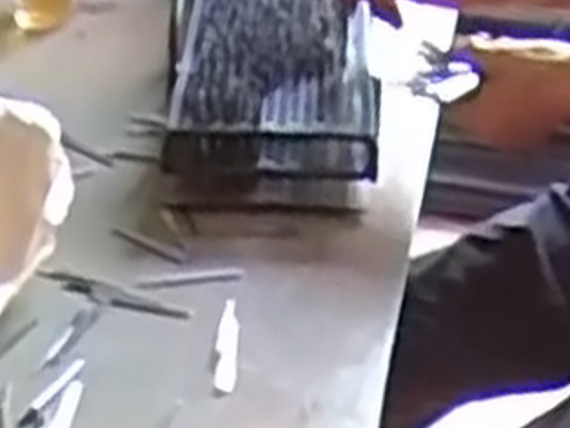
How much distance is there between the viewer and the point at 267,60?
1.05 m

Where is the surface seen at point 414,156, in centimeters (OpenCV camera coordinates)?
(9.8, -4.3, 105.6)

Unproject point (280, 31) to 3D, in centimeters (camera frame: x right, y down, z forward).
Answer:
(-0.4, -14.4, 111.0)

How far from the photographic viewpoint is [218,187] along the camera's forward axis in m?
1.00

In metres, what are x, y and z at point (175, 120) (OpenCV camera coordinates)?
(-0.078, -0.066, 0.992)

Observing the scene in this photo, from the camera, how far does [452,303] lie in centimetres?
112.0

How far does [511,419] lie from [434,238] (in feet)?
3.96

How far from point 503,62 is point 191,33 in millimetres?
269

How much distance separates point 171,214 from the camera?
3.191 feet

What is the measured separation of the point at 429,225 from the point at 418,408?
3.764 ft

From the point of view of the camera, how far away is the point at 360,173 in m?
1.00

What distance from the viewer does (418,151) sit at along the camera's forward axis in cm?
104.9

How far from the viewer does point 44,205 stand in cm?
92.6

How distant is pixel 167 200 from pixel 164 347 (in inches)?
6.07

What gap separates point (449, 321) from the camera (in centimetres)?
111.9

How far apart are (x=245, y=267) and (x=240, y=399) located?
0.431ft

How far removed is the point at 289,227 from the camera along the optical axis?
0.98 meters
